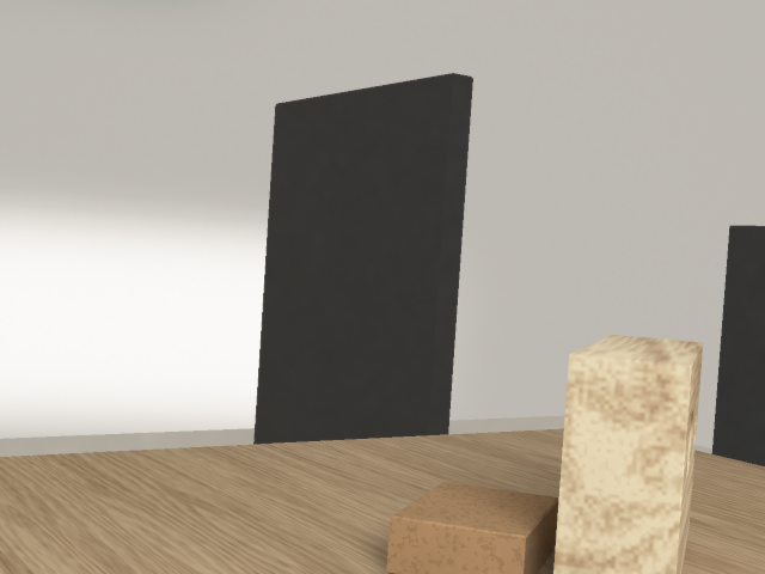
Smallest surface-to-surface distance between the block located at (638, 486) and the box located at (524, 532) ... 0.012 m
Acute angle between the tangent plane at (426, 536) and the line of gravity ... 0°
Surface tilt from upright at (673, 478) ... 0°
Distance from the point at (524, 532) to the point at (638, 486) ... 0.052 m
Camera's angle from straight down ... 88°
